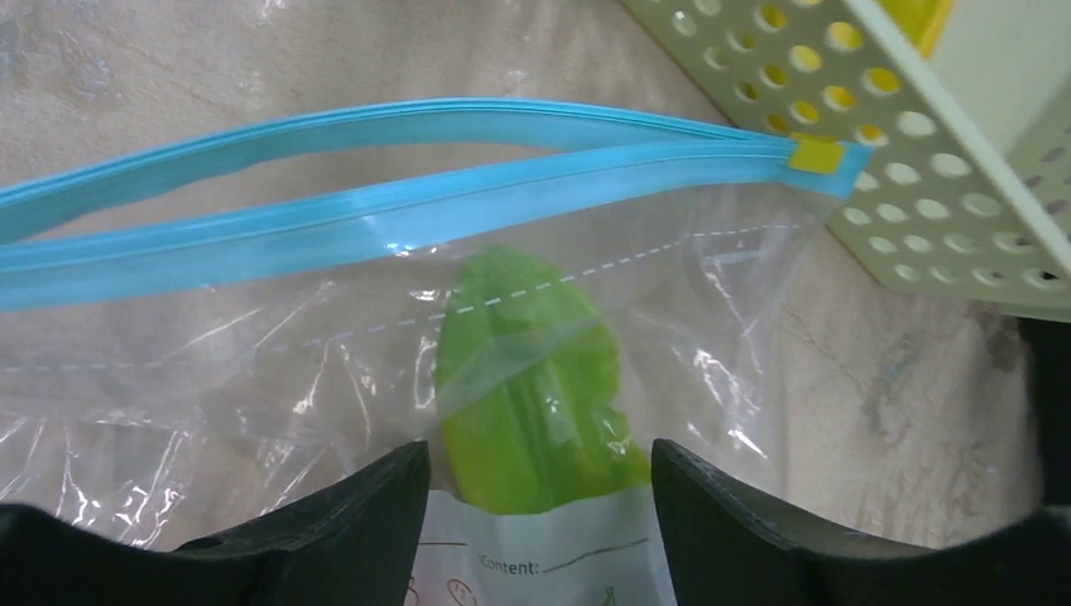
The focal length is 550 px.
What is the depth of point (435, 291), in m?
0.188
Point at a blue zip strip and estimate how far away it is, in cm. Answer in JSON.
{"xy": [154, 169], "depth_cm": 11.7}
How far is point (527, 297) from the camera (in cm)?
15.0
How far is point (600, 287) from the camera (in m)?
0.199
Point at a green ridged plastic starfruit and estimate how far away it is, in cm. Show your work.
Pixel: (544, 451)
Edge pixels: (492, 246), (560, 503)
Apparent span = √((560 - 492)² + (503 - 246)²) = 266 px
Physical span ≈ 7.2 cm
Depth = focal length · physical span / apparent span = 550 · 7.2 / 266 = 14.9 cm
